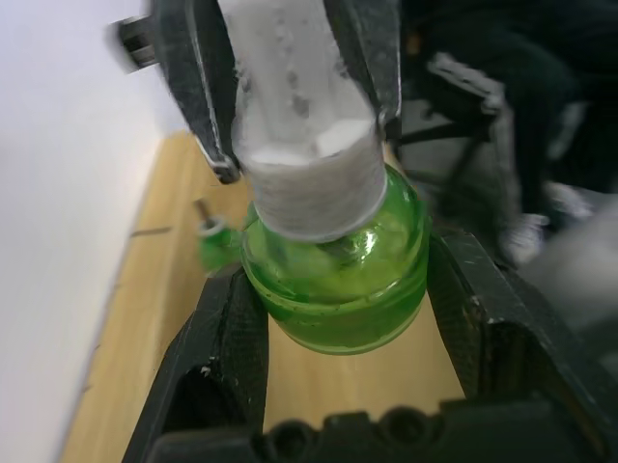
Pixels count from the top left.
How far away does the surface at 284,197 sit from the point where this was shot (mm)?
62mm
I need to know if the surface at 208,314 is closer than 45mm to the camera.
no
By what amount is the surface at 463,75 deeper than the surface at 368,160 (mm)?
803mm
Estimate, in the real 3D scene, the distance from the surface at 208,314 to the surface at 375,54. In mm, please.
55mm
